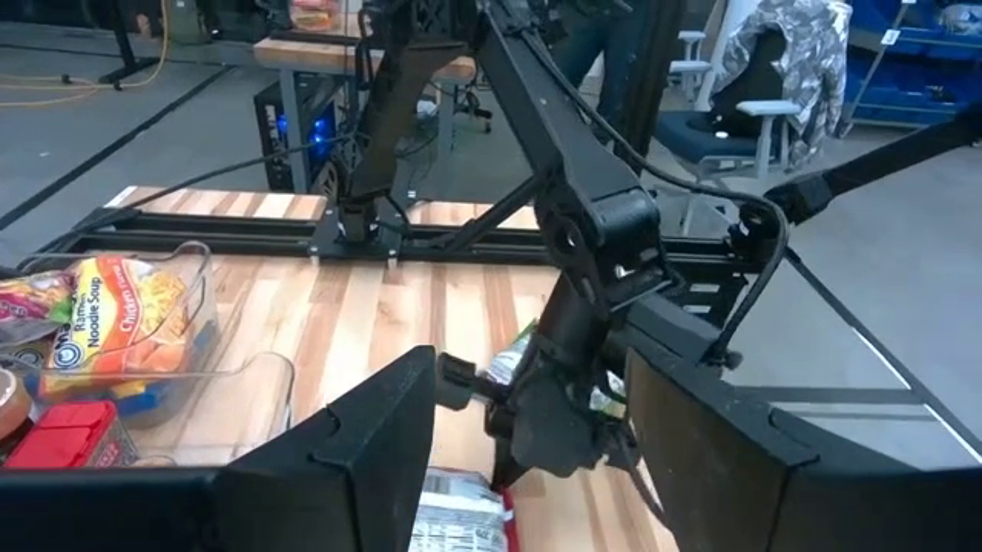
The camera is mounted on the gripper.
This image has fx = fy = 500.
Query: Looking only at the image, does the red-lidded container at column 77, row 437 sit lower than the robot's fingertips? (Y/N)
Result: Y.
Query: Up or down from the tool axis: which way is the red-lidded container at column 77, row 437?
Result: Down.
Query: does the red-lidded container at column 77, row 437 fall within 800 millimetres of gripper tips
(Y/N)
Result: Y.
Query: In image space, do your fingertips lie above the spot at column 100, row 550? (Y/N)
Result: Y.
